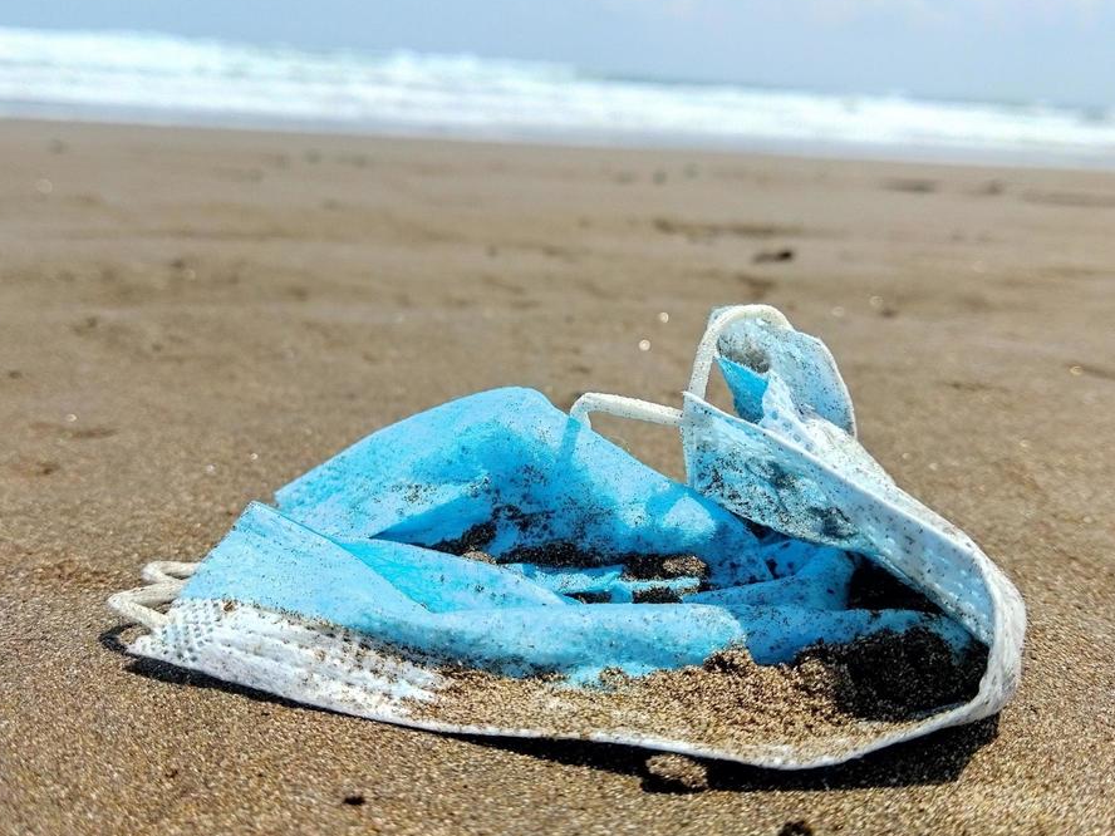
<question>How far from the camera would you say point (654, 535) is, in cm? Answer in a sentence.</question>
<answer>The distance from the camera to point (654, 535) is 30.8 cm.</answer>
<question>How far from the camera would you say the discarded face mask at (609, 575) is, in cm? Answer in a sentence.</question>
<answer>The distance from the camera to the discarded face mask at (609, 575) is 30.1 cm.</answer>
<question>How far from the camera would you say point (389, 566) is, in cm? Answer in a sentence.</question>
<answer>The distance from the camera to point (389, 566) is 29.4 cm.</answer>
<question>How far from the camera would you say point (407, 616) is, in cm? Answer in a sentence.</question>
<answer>The distance from the camera to point (407, 616) is 27.8 cm.</answer>
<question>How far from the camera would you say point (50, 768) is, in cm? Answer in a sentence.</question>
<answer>The distance from the camera to point (50, 768) is 25.3 cm.</answer>
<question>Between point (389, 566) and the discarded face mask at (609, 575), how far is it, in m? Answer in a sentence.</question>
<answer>Taking depth into account, the discarded face mask at (609, 575) and point (389, 566) are 0.042 m apart.</answer>
